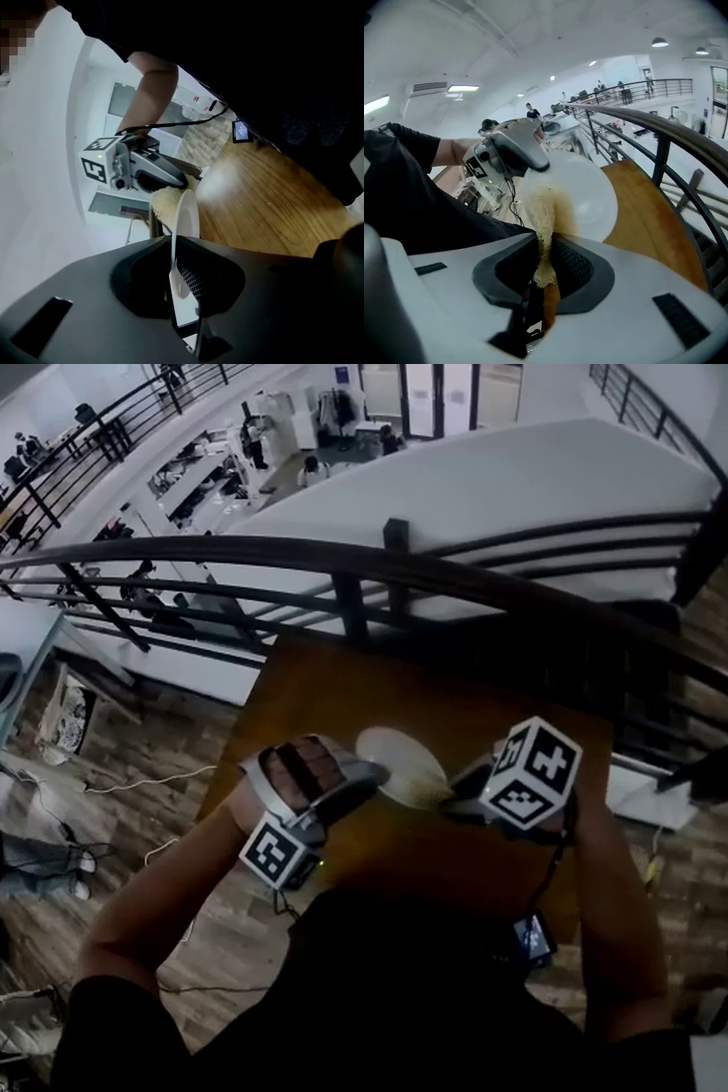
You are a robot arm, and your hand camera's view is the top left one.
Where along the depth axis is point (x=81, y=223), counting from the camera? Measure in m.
approximately 1.875 m
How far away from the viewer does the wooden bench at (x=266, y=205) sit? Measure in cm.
approximately 35.8 cm
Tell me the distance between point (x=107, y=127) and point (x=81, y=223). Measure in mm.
approximately 2661 mm
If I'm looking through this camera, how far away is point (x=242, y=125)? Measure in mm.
approximately 455 mm
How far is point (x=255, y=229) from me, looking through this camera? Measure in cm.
approximately 37.4 cm
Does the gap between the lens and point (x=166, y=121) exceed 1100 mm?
yes
